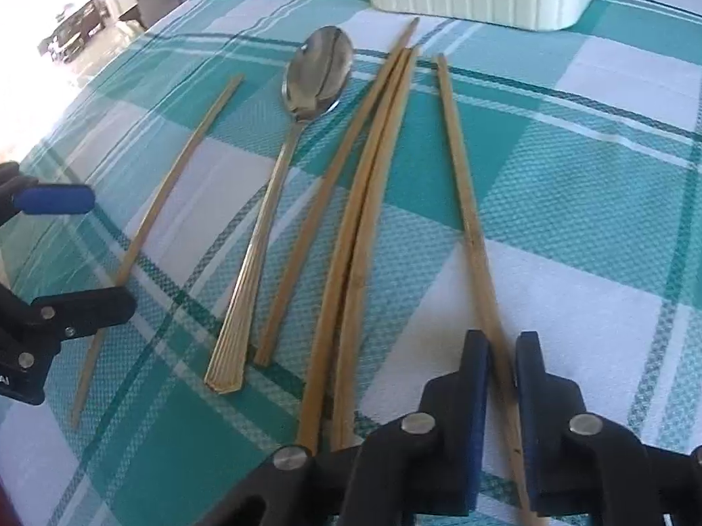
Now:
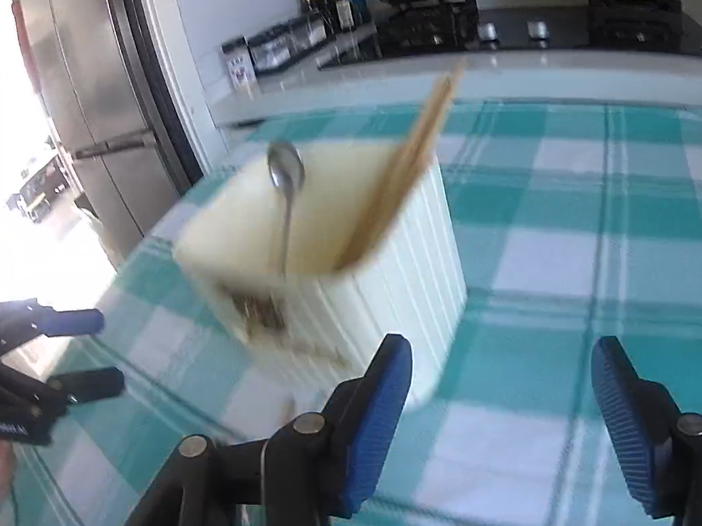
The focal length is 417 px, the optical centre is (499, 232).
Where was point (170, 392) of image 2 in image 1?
[252, 39]
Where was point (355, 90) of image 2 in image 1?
out of view
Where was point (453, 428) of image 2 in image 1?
[593, 49]
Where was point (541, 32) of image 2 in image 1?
out of view
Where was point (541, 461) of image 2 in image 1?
[681, 84]
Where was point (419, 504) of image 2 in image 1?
[558, 91]
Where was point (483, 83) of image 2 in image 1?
out of view
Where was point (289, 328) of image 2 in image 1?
out of view
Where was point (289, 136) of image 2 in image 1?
out of view
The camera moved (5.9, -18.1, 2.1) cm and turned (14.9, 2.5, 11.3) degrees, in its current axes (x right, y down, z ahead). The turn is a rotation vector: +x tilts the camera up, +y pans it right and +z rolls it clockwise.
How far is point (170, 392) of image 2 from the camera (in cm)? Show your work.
In image 1: (252, 39)
Lens distortion: too large to triangulate
Depth by eye ≈ 25.8 cm
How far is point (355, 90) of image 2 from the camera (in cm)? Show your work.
In image 1: out of view, so can't triangulate
Depth by eye ≈ 62.2 cm
